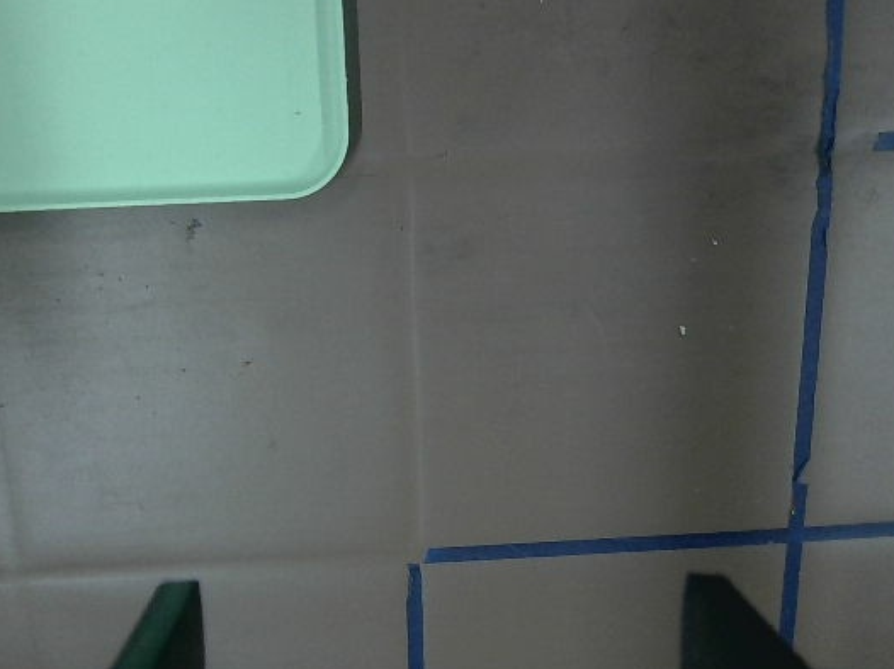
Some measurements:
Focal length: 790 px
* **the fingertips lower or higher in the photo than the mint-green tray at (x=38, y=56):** lower
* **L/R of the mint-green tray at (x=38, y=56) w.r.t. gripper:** left
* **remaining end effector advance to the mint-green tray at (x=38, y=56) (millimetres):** 265
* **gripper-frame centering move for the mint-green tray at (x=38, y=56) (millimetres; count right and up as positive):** -191, 165
